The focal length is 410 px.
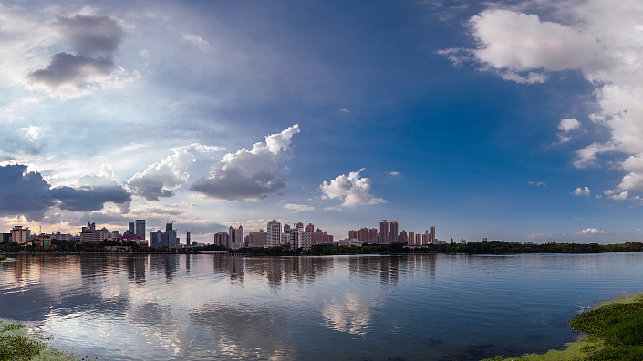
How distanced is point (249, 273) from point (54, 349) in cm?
4663

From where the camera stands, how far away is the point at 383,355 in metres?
17.4

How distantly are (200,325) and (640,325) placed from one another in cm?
2205

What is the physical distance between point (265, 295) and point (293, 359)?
69.0ft

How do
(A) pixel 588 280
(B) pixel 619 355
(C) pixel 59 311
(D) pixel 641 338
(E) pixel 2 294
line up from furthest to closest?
1. (A) pixel 588 280
2. (E) pixel 2 294
3. (C) pixel 59 311
4. (D) pixel 641 338
5. (B) pixel 619 355

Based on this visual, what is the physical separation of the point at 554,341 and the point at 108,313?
27277 millimetres

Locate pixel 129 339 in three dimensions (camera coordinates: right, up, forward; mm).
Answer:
(-9640, -8081, 20710)

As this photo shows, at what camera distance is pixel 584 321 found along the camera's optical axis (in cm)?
2288

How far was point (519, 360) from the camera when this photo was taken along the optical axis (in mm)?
15394

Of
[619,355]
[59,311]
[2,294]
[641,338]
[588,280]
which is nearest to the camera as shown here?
[619,355]

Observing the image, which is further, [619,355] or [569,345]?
[569,345]

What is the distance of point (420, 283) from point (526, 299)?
14609 millimetres

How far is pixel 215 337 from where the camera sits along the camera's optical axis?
20.9 metres

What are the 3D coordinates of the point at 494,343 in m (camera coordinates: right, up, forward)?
(8.28, -7.78, 19.04)

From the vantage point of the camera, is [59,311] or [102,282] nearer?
[59,311]

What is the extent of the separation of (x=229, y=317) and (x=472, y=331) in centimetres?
1487

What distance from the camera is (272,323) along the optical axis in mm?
24425

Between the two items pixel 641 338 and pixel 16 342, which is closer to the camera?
pixel 641 338

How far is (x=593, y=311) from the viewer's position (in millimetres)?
25405

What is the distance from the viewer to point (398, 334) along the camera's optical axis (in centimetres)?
2136

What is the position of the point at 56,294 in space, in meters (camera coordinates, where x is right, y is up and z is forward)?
(-23.86, -10.39, 37.21)

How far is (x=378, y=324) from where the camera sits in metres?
23.9

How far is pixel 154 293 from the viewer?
38.6 metres
